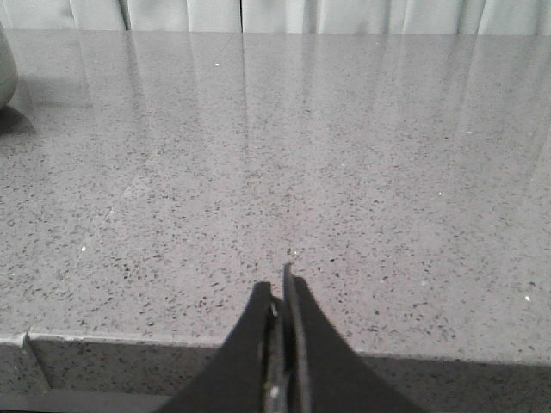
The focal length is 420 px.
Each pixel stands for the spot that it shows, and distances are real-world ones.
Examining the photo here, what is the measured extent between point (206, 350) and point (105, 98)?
0.343m

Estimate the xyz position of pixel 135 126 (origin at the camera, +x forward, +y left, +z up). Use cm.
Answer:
(37.7, 12.2, 6.2)

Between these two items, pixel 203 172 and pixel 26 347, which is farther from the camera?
pixel 203 172

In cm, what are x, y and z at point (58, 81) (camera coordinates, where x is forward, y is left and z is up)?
(49.2, 24.7, 13.3)

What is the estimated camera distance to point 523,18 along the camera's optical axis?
684 millimetres

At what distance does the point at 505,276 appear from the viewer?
0.214m

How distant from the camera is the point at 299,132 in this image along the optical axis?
1.205ft

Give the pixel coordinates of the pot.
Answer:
[5,72]

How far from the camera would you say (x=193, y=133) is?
36.4 cm

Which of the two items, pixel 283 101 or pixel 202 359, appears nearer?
pixel 202 359

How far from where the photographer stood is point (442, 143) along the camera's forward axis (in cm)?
34.6

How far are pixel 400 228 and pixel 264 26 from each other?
1.864 ft

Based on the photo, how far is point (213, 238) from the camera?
241 millimetres

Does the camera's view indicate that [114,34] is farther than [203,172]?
Yes

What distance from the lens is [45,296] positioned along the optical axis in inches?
8.00

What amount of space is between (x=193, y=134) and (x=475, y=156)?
0.227 m

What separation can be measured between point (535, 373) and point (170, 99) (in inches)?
15.00

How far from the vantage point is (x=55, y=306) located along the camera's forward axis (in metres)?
0.197
